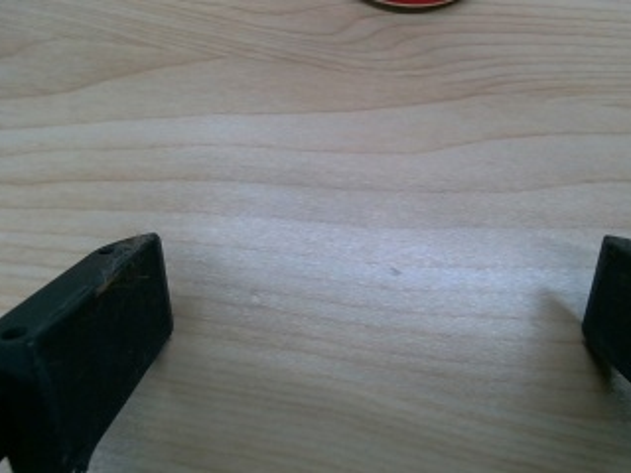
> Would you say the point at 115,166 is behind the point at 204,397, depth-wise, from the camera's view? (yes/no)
Yes.
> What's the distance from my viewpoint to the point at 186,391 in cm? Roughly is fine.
9 cm.
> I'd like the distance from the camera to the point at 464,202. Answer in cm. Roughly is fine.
11 cm.
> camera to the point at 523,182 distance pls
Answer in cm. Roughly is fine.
11 cm.
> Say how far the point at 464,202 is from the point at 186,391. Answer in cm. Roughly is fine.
8 cm.
